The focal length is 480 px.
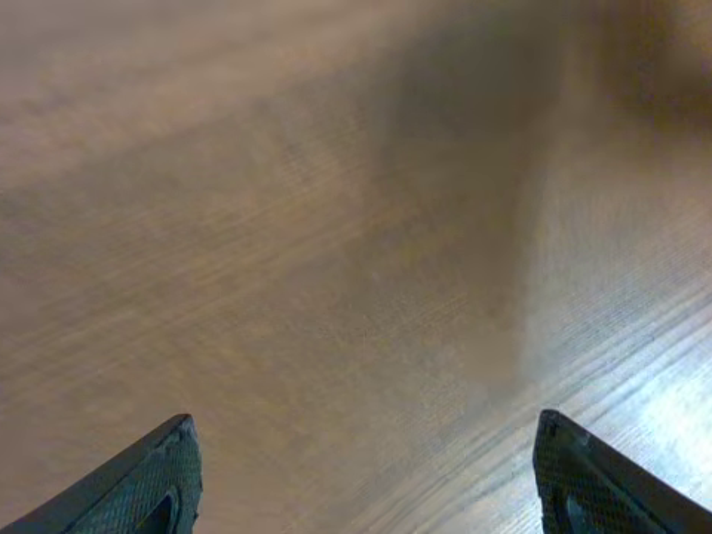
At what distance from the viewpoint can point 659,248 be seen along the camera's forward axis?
0.33 m

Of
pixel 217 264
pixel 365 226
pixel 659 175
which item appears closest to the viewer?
pixel 217 264

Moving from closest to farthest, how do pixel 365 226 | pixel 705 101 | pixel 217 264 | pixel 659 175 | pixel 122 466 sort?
pixel 122 466
pixel 217 264
pixel 365 226
pixel 659 175
pixel 705 101

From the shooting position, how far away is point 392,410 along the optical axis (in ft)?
0.86

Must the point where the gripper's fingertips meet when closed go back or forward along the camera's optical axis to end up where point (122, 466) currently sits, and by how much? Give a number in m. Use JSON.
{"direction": "back", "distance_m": 0.023}

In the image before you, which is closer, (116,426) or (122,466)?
(122,466)

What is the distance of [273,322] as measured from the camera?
26.1 centimetres

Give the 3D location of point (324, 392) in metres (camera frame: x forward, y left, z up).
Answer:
(0.257, 0.017, -0.067)

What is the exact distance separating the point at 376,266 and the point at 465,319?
2.43 inches

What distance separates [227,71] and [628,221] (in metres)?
0.28

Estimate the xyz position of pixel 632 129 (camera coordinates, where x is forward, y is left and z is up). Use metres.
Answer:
(0.349, -0.206, 0.102)

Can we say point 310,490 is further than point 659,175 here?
No

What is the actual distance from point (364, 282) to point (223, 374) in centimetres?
9.1

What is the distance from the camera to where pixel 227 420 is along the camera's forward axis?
0.800 ft

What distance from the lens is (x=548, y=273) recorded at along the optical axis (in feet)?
0.99

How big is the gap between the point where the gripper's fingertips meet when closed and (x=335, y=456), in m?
0.17

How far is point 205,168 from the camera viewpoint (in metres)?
0.27

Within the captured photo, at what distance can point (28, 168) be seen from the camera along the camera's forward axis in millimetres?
254

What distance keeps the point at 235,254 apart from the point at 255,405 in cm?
8.1

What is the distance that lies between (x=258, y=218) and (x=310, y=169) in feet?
0.14

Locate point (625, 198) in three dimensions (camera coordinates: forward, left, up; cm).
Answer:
(33.2, -19.0, 4.9)

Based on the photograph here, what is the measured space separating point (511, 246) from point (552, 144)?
0.283 feet

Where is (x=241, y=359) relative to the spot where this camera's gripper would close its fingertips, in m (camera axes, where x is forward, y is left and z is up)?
(0.157, 0.062, -0.014)

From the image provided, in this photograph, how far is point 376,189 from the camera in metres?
0.29

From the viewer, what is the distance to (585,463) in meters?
0.07

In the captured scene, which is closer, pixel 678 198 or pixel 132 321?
pixel 132 321

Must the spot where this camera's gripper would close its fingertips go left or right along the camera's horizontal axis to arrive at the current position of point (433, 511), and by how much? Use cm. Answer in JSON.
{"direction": "right", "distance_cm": 3.9}
